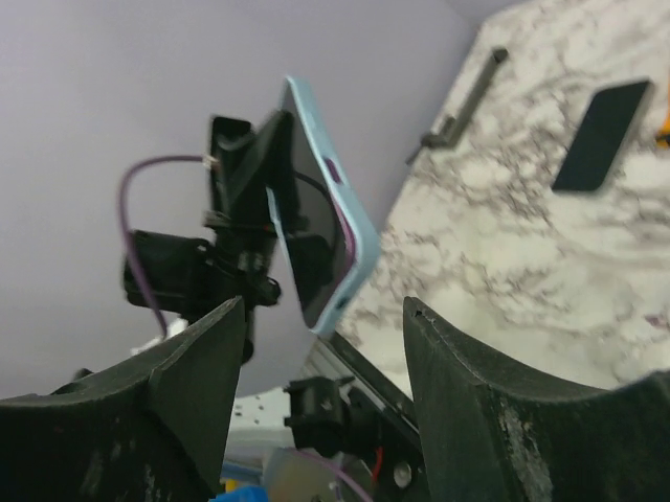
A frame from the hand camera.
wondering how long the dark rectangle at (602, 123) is 14.7 centimeters
